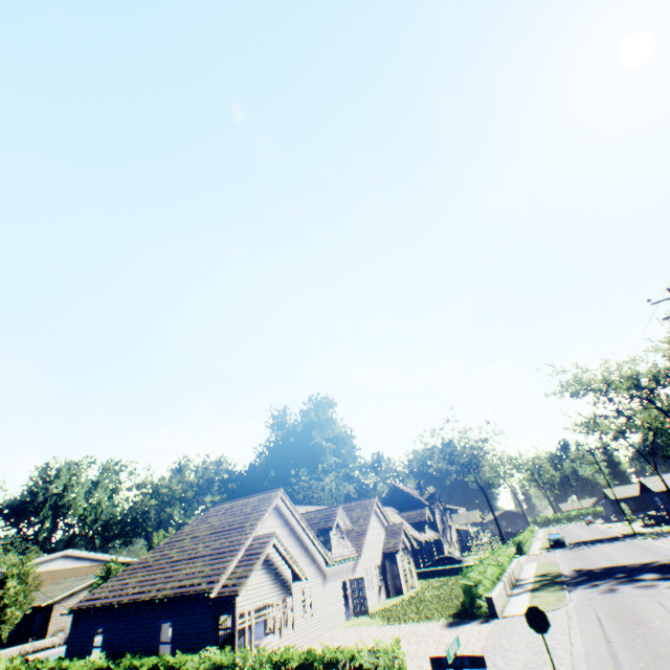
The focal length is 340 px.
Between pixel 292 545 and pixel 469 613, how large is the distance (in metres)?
10.5

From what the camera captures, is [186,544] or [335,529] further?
[335,529]

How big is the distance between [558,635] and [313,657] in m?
10.6

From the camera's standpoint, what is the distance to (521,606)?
18359 mm

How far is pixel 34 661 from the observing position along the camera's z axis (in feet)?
49.9

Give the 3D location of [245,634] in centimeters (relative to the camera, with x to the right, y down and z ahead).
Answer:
(-527, 1765, 1972)

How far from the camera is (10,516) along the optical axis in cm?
6600

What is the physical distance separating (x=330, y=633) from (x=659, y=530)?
51015 mm

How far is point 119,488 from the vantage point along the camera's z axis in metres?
65.0

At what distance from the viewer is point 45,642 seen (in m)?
30.9

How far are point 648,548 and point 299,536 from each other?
3399 cm

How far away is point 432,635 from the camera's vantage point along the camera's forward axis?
53.3ft

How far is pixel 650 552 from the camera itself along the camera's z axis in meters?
29.1

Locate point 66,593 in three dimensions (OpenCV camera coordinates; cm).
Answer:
(-3011, 2893, 3756)

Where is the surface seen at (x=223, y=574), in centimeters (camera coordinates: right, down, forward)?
(-509, 1093, 1530)

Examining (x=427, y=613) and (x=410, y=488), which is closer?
(x=427, y=613)

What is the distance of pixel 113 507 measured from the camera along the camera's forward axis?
68625 millimetres

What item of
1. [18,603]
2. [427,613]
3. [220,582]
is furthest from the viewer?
[18,603]

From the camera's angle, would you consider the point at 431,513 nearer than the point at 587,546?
No

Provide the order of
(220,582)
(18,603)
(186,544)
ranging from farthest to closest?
1. (18,603)
2. (186,544)
3. (220,582)

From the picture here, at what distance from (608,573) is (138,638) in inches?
1171

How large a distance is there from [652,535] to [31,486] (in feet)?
331

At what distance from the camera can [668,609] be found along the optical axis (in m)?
14.4
